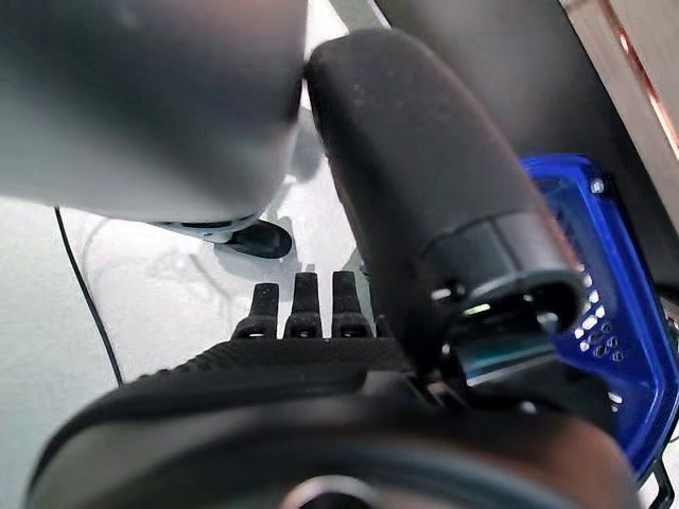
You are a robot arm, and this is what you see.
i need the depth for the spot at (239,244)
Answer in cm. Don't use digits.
fifty-seven centimetres

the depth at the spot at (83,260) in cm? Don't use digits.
fifty-seven centimetres

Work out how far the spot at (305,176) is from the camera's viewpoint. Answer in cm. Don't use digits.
sixty-four centimetres

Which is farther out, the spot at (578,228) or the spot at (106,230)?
the spot at (106,230)

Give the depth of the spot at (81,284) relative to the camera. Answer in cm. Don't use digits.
fifty-seven centimetres

